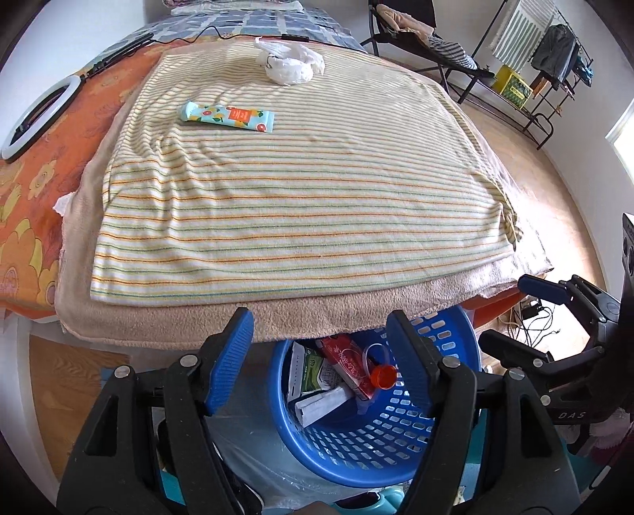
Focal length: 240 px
In terms of distance from the camera, does the red packet at pixel 349,367 exceed the striped blanket at pixel 301,190? Reply YES or NO.
YES
I'd like the distance from the camera to the blue perforated basket at pixel 400,444. Report lengths in cm.
23.1
Give an estimate of the distance between the point at 311,72 and the teal tube-shaped wrapper at pixel 228,116. Report lengths in cm.
14.9
Pick the nearer of the beige blanket at pixel 317,317 and the orange cap at pixel 386,376.
beige blanket
How far is the teal tube-shaped wrapper at pixel 228,116 from where the picture was taken in cm?
21.5
How much larger is the depth of the point at 209,52 than that of the point at 127,234 in cm?
14.2
